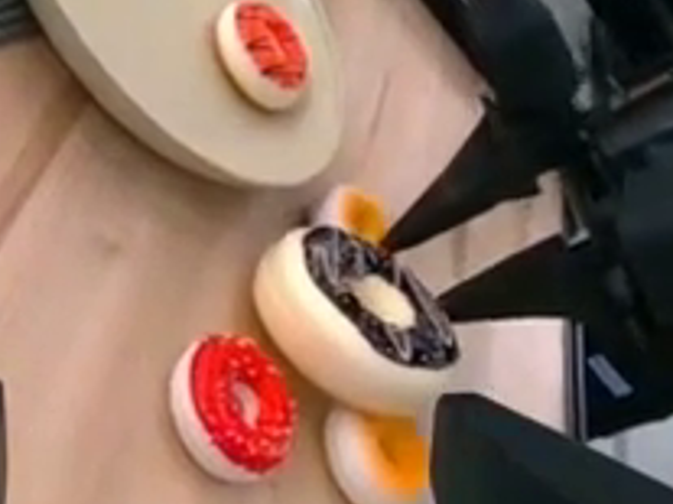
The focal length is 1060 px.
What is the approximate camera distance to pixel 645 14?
78.5 cm

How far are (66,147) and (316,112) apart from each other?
0.14 meters

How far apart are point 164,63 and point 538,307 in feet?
0.58

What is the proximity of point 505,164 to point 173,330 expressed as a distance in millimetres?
150

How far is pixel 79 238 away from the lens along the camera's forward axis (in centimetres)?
33.9

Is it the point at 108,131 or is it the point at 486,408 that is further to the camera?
the point at 108,131

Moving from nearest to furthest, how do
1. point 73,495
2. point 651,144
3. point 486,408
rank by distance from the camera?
point 486,408, point 73,495, point 651,144

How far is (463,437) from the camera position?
0.10 metres

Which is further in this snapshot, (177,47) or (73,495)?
(177,47)

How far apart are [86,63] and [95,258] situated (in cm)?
6.7

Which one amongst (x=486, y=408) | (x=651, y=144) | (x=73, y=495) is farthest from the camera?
(x=651, y=144)

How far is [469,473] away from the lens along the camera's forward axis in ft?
0.33

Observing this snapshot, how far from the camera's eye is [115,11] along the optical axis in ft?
1.33

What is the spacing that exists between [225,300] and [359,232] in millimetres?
78

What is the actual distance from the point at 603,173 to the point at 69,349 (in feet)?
0.70

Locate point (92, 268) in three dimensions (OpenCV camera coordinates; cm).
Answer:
(-8.0, 0.5, 33.7)

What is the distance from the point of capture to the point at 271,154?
42.0 cm

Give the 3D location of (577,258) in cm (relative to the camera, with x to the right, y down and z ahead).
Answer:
(9.0, 0.3, 43.4)

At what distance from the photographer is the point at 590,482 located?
0.09 m

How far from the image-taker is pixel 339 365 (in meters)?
0.37

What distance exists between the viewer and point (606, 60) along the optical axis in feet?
2.59

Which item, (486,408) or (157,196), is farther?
(157,196)

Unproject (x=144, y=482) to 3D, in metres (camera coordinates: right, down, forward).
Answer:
(-0.058, 0.070, 0.312)
